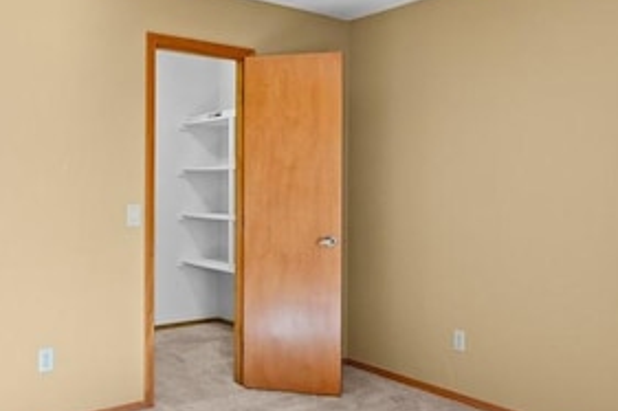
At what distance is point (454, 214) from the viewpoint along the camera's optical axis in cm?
387

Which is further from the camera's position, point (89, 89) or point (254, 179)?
point (254, 179)

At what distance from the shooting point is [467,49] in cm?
379

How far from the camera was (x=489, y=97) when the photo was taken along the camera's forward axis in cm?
368

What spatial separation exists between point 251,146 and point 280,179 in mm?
270

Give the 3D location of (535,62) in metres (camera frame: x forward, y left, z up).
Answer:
(3.46, -1.16, 0.74)

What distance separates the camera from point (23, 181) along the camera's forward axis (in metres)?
3.14

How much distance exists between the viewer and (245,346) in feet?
13.1

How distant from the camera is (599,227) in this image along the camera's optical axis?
10.5ft

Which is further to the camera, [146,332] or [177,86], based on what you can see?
[177,86]

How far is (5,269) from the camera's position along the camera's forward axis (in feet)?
10.1

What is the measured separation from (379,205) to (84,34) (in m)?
2.10

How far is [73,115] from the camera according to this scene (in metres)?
3.29

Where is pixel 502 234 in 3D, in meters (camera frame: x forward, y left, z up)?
(3.62, -1.04, -0.15)

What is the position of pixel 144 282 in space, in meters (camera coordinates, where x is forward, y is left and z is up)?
(3.55, 0.90, -0.42)

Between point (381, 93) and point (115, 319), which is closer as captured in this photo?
point (115, 319)

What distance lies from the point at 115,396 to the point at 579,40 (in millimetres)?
2961

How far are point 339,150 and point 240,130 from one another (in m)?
0.63

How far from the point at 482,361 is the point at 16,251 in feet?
8.26

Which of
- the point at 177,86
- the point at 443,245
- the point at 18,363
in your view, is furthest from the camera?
the point at 177,86

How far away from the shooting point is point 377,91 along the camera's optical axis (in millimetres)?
4354

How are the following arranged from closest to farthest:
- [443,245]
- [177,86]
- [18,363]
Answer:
1. [18,363]
2. [443,245]
3. [177,86]

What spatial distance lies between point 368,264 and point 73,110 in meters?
2.14
